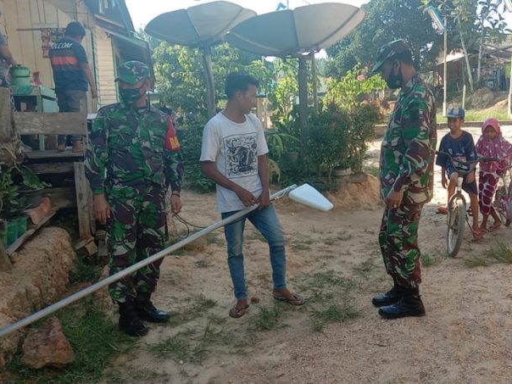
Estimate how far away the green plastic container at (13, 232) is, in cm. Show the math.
Edge pixels: (12, 218), (12, 243)
True size ≈ 19.4 cm
Apparent size = 243 - 218 = 25 px
Focal length ≈ 490 px
Distance from the camera = focal length * true size / apparent size = 490 * 19.4 / 25 = 380.2 cm
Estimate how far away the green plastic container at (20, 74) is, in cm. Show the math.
Edge pixels: (9, 75), (30, 75)
True size ≈ 24.0 cm
Apparent size = 30 - 9 = 21 px
Distance from the camera = focal length * true size / apparent size = 490 * 24.0 / 21 = 560.0 cm
